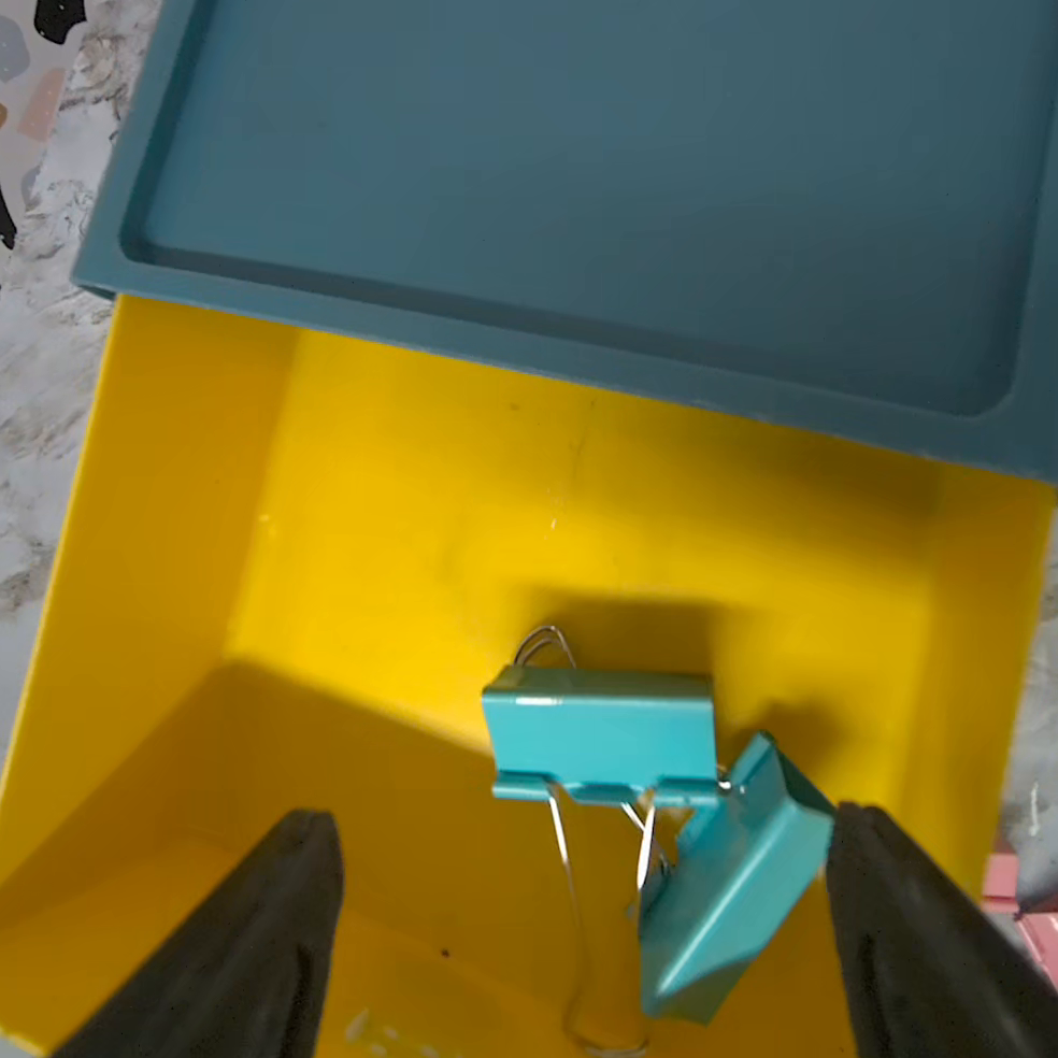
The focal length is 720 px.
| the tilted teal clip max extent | 2 inches |
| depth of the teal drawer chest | 5 inches |
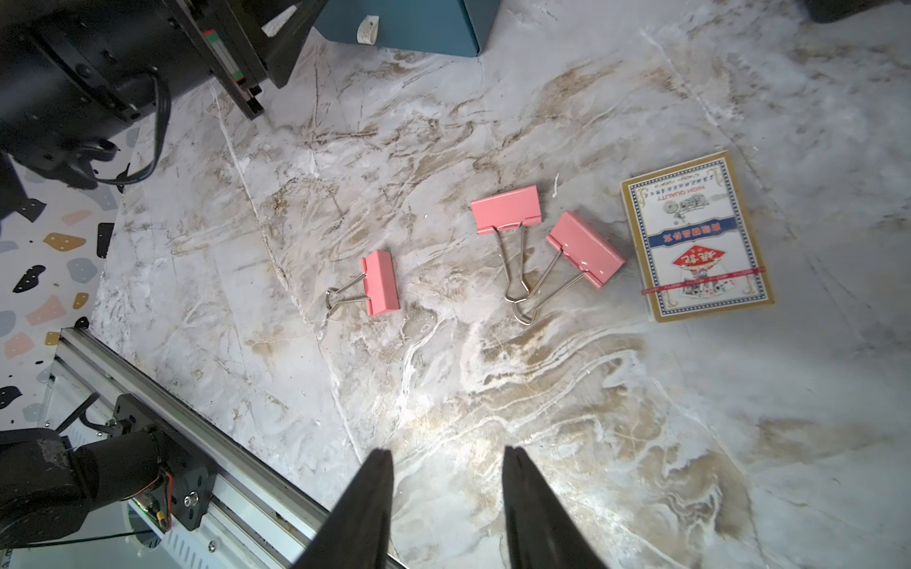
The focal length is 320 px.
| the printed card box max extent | 3 inches |
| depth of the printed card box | 8 inches |
